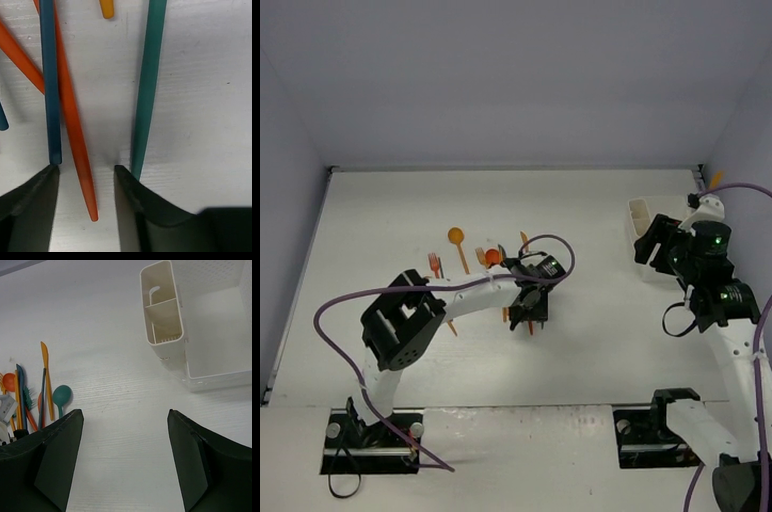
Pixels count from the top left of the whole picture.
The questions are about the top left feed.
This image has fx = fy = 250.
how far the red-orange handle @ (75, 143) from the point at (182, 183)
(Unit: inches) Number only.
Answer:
3.0
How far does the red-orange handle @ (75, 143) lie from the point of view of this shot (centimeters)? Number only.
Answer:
13.2
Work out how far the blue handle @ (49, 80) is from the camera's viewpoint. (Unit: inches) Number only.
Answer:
4.4
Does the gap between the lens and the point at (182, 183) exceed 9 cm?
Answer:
yes
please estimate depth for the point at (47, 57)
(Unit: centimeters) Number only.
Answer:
10.6
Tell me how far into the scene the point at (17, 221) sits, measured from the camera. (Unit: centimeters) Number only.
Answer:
6.6
